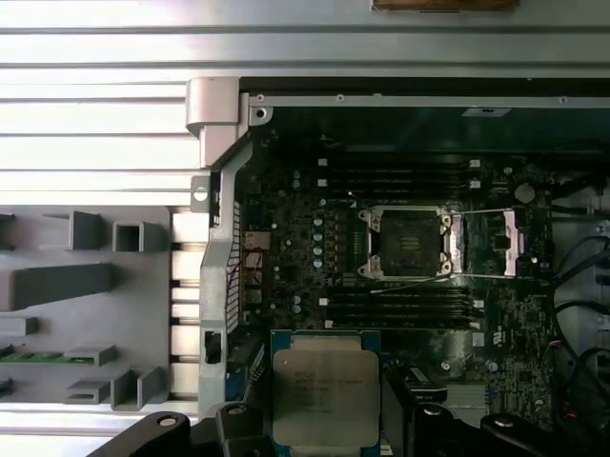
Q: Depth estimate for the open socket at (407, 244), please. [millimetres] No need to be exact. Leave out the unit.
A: 375
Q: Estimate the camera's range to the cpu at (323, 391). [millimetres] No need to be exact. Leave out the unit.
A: 151
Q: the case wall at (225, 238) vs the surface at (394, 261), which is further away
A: surface at (394, 261)
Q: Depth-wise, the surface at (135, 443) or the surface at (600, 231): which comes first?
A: surface at (135, 443)
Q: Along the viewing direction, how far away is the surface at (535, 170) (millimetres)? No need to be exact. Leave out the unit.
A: 377
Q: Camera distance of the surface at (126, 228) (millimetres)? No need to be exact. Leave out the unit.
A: 368
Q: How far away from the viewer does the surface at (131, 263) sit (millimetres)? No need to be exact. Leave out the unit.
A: 399
